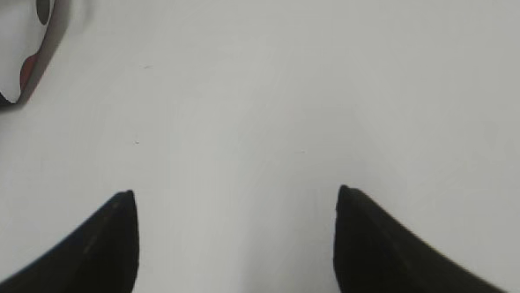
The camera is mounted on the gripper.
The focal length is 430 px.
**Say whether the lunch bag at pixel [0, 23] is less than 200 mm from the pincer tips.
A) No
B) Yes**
A) No

